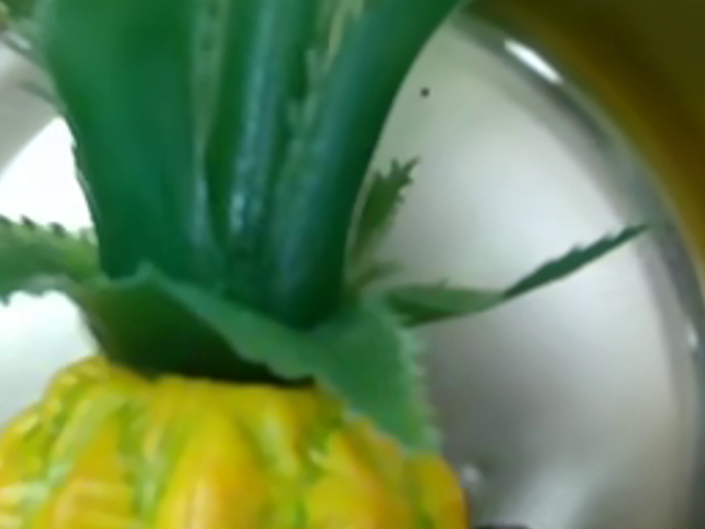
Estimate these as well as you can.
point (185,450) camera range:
8.8 cm.
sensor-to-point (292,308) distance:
10.3 cm.
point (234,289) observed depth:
10.2 cm.
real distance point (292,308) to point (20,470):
2.9 cm.
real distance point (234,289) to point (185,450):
1.9 cm.
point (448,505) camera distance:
9.9 cm.
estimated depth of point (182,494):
8.5 cm.
